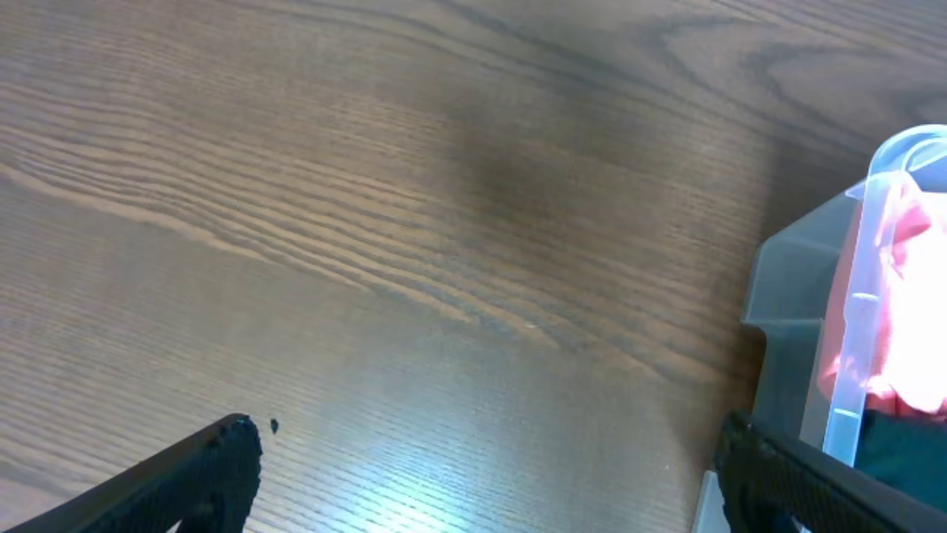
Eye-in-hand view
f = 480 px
**Question:** Moving forward 4 inches along where it's aimed, does the hand stay short of the dark garment located at (903, 444)?
Options: No | Yes
**Answer:** No

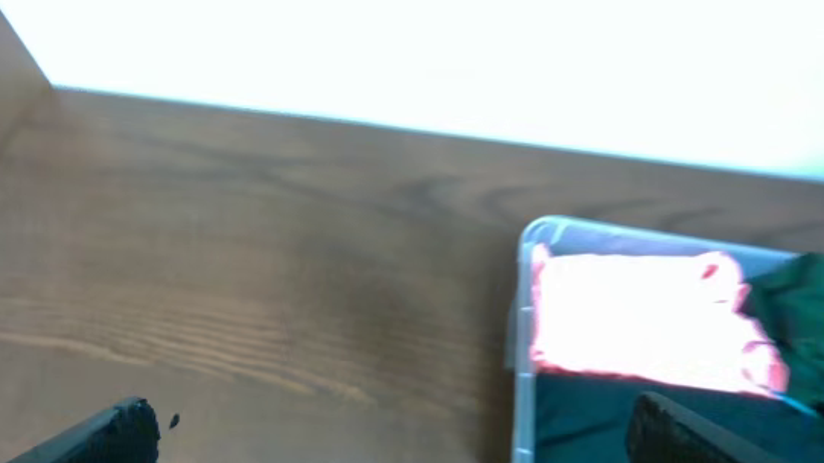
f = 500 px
**Question:** Moving forward 20 inches along where it's aimed, does the hand stay short of the green garment located at (806, 300)?
Options: Yes | No
**Answer:** No

